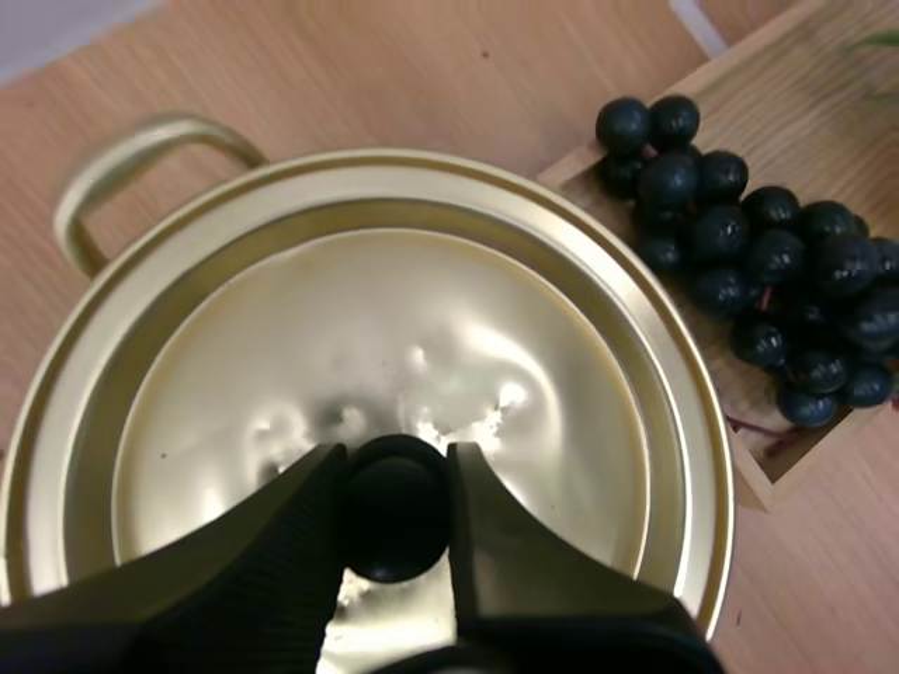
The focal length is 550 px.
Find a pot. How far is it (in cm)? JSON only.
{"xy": [357, 295], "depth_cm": 15.0}
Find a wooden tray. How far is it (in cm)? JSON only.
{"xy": [791, 101], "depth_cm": 25.5}
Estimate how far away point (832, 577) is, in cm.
24.3
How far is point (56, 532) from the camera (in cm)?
12.8
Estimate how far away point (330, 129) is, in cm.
22.7
